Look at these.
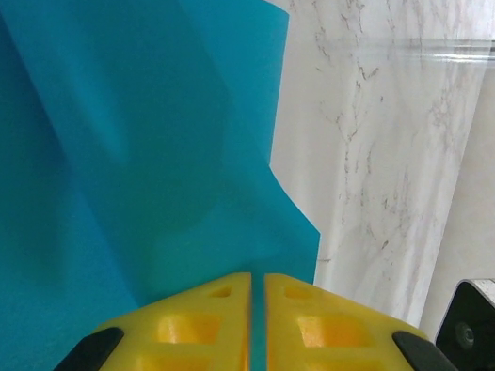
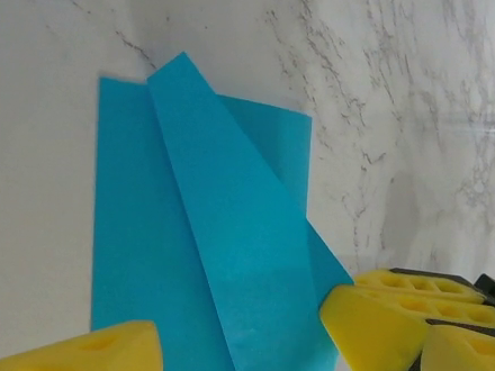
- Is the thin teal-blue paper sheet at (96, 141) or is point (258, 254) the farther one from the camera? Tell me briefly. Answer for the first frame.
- point (258, 254)
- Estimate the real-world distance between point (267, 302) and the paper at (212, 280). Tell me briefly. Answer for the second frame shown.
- Roughly 2.2 cm in a straight line.
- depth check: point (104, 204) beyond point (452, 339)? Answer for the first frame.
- No.
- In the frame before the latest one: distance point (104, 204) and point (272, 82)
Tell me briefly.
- About 5.8 cm, straight-line.
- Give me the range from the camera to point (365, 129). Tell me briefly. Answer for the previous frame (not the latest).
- Around 19.0 cm.
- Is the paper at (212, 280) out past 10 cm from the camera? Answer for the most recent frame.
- Yes.
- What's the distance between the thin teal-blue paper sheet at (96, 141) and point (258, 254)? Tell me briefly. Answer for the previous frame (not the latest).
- Best guess: 5.3 cm.
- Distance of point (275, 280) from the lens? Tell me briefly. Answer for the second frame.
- Looks like 15.4 cm.
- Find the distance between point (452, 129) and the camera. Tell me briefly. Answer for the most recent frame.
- 33.7 cm.
